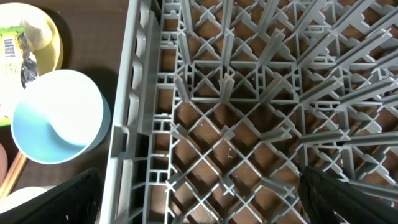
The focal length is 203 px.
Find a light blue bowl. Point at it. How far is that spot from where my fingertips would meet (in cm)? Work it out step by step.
Where the fingertips would meet: pixel (196, 185), depth ~ 9.5 cm
Light blue bowl: pixel (56, 115), depth ~ 29.2 cm
Forward = object depth - fingertip depth = 29.2 - 9.5 = 19.7 cm
Right of the fingertips ~ -20.5 cm
Down from the fingertips ~ -2.8 cm
Straight-line distance = sqrt(forward**2 + right**2 + down**2) = sqrt(19.7**2 + (-20.5)**2 + (-2.8)**2) = 28.6 cm
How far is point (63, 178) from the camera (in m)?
0.279
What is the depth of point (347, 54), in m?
0.259
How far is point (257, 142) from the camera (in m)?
0.273
